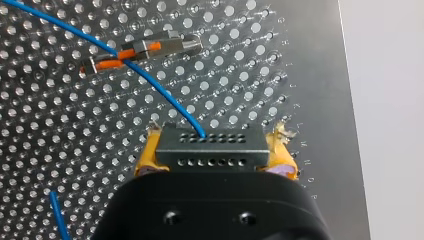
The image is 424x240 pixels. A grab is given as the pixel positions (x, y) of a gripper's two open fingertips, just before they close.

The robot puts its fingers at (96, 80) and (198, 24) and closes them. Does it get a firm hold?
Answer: Yes

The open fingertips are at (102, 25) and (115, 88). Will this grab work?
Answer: Yes

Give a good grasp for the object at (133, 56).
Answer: [[136, 19], [152, 94]]

